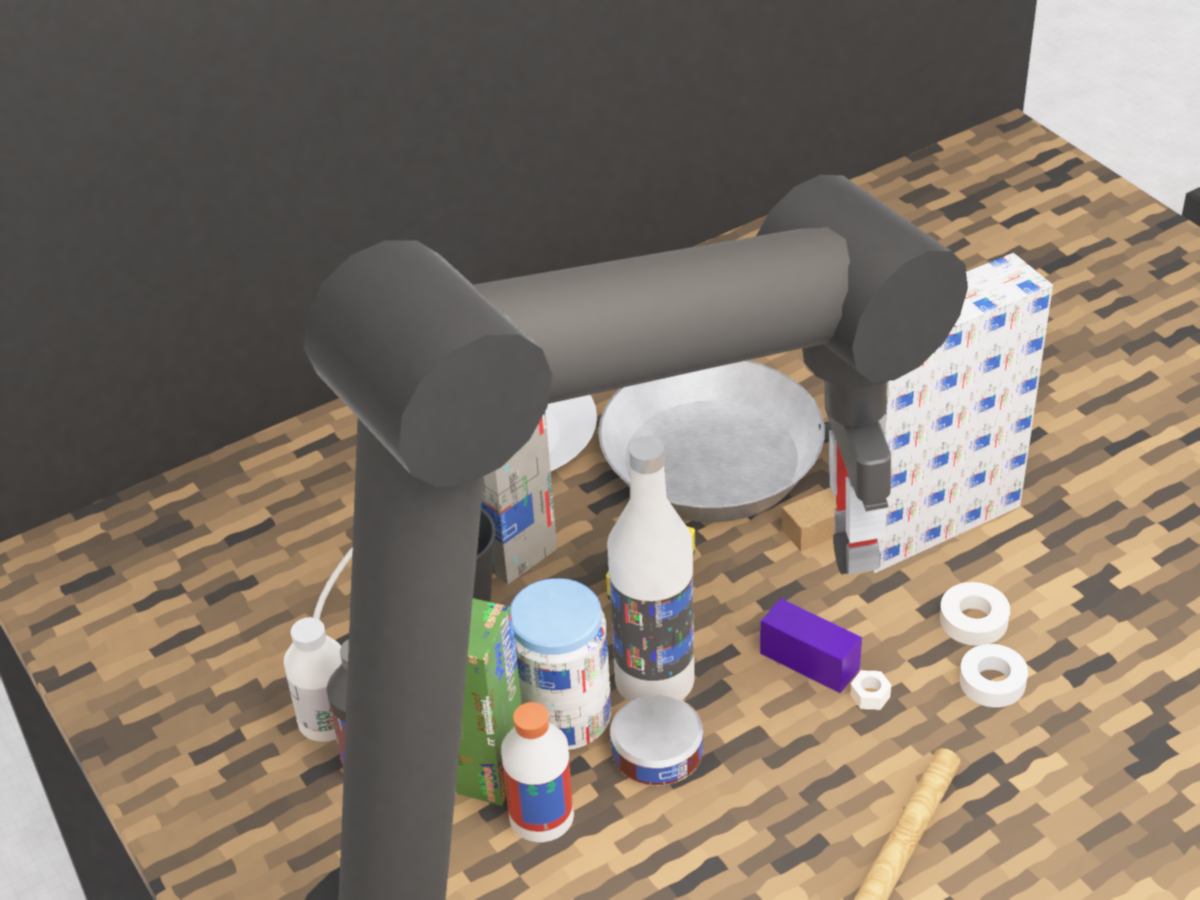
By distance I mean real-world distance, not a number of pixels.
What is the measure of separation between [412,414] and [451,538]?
132 millimetres

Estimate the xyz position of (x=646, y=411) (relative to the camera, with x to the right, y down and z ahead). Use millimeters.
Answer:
(51, -42, 2121)

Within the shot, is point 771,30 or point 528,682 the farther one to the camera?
point 771,30

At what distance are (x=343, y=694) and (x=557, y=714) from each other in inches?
7.76

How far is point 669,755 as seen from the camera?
1740mm

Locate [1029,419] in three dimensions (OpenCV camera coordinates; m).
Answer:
(0.428, -0.030, 1.919)

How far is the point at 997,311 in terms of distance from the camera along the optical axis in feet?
5.869

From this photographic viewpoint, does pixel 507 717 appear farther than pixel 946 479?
No

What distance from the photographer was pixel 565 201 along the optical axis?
219.9cm

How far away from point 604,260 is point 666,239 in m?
0.089

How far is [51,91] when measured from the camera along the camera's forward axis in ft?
5.794

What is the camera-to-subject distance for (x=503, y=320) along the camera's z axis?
1131 mm

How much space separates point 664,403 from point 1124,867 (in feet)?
2.391

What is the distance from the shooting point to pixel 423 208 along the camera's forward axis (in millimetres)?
2089

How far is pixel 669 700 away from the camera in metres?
1.787

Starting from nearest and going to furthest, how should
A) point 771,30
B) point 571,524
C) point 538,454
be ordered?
point 538,454 < point 571,524 < point 771,30

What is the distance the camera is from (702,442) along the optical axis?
6.862 ft

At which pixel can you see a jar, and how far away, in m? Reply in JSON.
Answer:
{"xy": [563, 656], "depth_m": 1.704}
